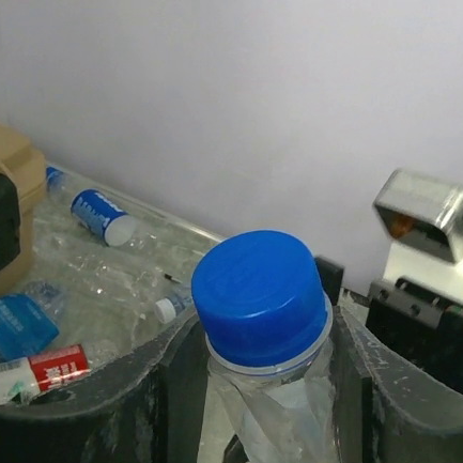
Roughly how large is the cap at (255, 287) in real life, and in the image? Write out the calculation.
Physical size ~ 3.5 cm
Opposite edges: (238, 235), (282, 363)
Size in the image = sqrt((282 - 238)**2 + (363 - 235)**2) = 135 px
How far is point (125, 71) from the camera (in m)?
0.689
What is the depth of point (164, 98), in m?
0.703
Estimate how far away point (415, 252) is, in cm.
24.5
